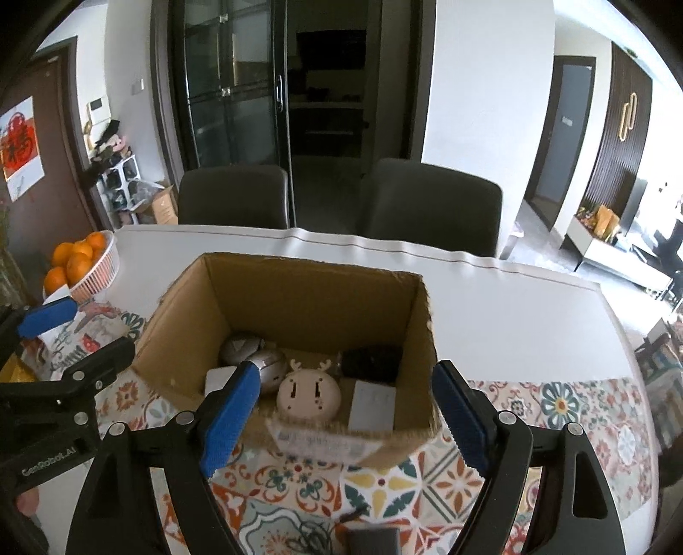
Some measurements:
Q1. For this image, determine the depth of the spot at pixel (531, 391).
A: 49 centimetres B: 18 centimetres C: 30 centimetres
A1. C

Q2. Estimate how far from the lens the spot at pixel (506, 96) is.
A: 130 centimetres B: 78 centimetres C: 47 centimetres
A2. B

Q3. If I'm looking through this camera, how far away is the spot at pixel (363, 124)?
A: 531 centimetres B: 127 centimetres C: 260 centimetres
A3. B

